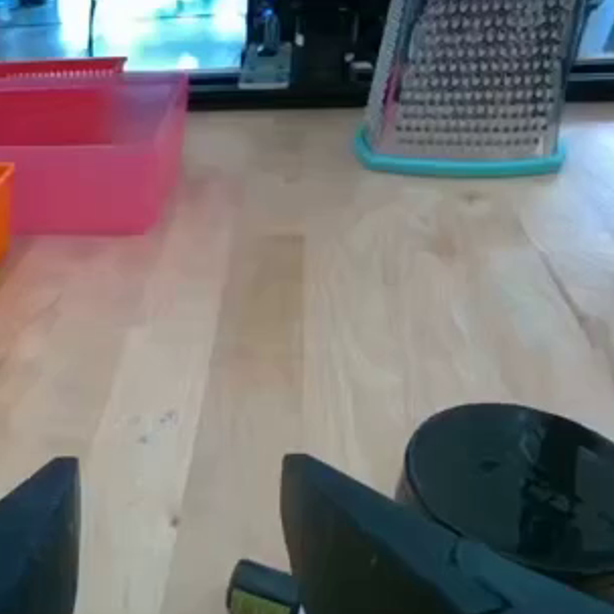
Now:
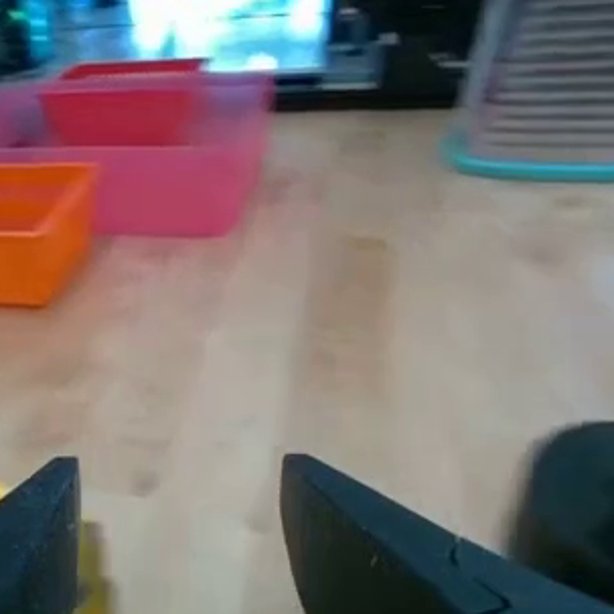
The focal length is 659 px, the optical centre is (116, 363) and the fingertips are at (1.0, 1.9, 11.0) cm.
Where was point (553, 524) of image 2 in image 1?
[431, 502]
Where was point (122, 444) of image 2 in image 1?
[43, 444]
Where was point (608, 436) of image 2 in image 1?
[480, 417]
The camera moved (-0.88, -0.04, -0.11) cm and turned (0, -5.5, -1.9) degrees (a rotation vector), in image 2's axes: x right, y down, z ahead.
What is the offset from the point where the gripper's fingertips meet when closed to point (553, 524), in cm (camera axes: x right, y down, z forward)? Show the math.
In image 1: (431, 502)
Lens distortion: too large to triangulate
Estimated depth ≈ 12.9 cm
Right of the camera ≈ 8.7 cm
Down from the camera ≈ 3.2 cm
From the fingertips = (right, down, depth) - fingertips = (8.7, 3.2, 12.9) - (1.0, 1.9, 11.0) = (7.7, 1.3, 1.9) cm
Between the fingers? no
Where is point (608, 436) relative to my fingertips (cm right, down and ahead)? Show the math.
In image 1: (480, 417)
Lens distortion: too large to triangulate
Estimated depth ≈ 13.9 cm
Right of the camera = (x - centre x) · depth / focal length = (608 - 116) · 13.9 / 659 = 10.4 cm
Down from the camera = (y - centre y) · depth / focal length = (436 - 363) · 13.9 / 659 = 1.5 cm
From the fingertips = (right, down, depth) - fingertips = (10.4, 1.5, 13.9) - (1.0, 1.9, 11.0) = (9.4, -0.4, 2.9) cm
Between the fingers? no
